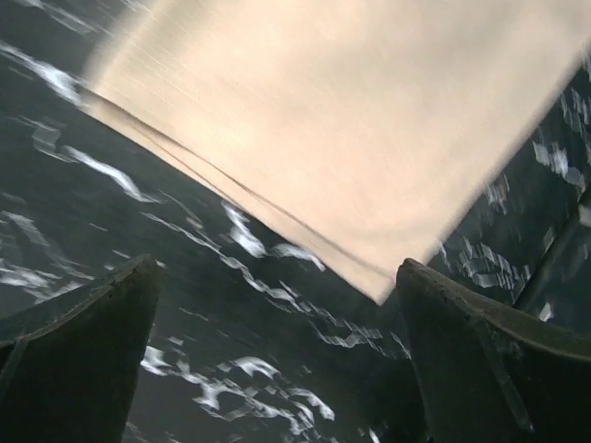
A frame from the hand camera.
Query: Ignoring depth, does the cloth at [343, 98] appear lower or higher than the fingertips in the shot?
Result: higher
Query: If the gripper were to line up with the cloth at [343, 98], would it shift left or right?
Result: right
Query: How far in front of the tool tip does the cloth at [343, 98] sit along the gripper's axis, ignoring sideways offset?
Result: 0.153 m
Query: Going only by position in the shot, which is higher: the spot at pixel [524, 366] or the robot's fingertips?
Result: the robot's fingertips
